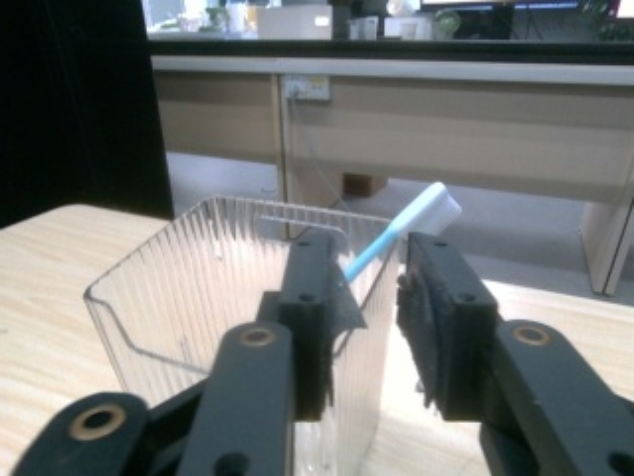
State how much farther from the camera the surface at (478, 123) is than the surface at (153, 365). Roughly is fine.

1.11 m.

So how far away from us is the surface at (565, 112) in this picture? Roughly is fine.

1.18 m.

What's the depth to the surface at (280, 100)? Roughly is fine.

1.48 m.

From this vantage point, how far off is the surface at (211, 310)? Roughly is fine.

0.25 m.

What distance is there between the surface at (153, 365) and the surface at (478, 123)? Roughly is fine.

1.30 m.

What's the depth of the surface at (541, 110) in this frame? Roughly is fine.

1.20 m.

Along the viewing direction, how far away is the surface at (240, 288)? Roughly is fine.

0.25 m.

